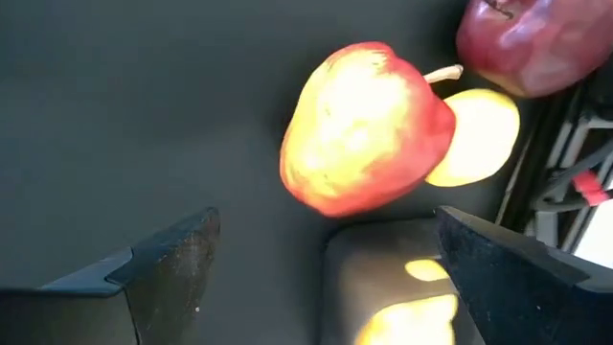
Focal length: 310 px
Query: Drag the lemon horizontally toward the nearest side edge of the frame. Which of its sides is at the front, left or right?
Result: right
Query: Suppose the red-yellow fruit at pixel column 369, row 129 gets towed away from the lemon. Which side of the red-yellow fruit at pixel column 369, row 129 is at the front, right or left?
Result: left
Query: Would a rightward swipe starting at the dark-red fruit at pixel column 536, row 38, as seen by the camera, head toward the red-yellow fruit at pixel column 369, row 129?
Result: no
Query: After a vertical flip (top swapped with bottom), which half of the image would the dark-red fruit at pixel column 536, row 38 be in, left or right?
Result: right
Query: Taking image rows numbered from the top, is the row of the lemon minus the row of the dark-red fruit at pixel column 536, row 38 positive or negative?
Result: positive
